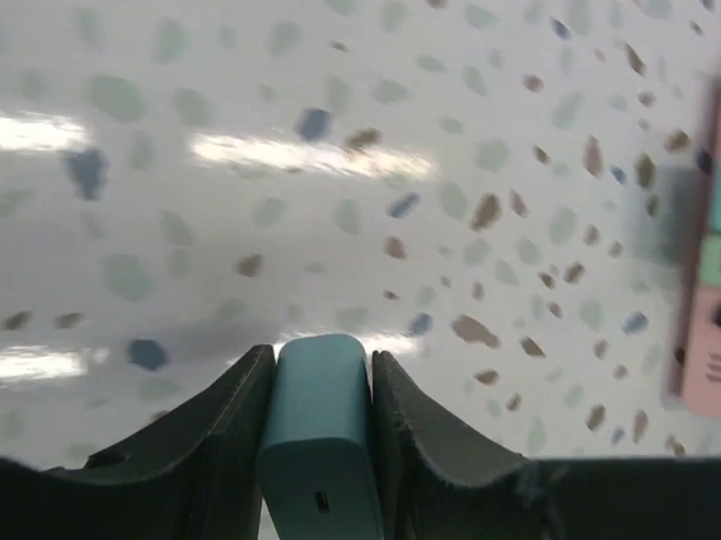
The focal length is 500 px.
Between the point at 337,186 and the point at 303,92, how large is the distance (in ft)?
0.134

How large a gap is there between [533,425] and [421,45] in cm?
20.4

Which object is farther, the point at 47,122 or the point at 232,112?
the point at 232,112

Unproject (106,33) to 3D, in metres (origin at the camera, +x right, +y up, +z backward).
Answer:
(-0.091, 0.085, -0.175)

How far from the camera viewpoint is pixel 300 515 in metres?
0.116

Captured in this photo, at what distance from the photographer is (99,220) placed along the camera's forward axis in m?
0.181

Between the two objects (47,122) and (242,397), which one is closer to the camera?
(242,397)

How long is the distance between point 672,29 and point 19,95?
32.1 cm

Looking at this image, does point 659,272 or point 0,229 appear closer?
point 0,229

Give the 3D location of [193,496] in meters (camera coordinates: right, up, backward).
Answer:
(-0.024, -0.032, -0.069)

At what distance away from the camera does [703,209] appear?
30.6cm

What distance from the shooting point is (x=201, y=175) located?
0.632ft

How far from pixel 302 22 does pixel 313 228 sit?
0.274 feet

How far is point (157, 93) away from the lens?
0.602ft

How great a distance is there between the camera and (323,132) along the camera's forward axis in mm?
210

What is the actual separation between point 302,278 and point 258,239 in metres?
0.025

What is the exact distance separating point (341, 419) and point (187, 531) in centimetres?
4.9

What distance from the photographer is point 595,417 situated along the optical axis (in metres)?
0.291

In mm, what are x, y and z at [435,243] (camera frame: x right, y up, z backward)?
(35, 13, -236)

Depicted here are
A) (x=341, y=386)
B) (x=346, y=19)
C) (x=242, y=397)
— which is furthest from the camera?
(x=346, y=19)

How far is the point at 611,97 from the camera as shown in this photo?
267 millimetres

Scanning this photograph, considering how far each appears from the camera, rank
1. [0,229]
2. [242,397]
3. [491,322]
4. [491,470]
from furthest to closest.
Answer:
[491,322] → [0,229] → [242,397] → [491,470]

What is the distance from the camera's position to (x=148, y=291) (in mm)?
190
